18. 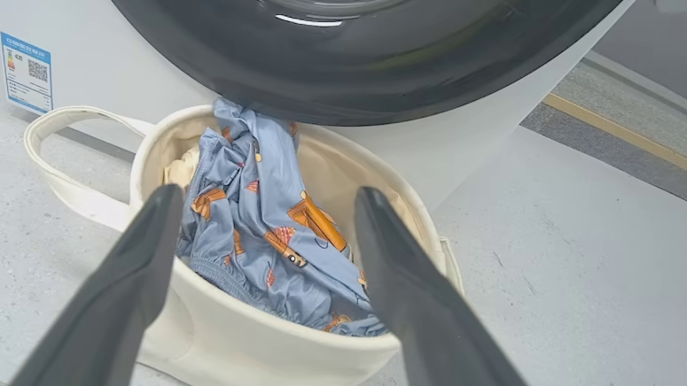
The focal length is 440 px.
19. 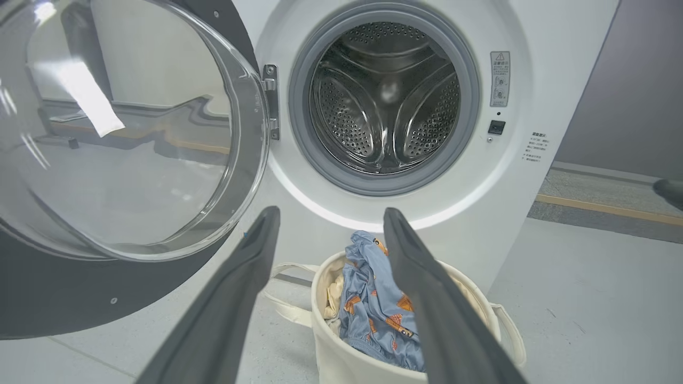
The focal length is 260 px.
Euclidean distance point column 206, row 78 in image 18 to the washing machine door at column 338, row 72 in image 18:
14.4 cm
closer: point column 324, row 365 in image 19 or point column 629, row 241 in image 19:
point column 324, row 365 in image 19
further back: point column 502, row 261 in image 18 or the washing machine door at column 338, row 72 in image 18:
point column 502, row 261 in image 18
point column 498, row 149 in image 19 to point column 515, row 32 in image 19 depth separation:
8.7 cm
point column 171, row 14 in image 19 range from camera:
28.1 cm
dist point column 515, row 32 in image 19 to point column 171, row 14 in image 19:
44.3 cm
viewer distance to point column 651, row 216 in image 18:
121.2 cm
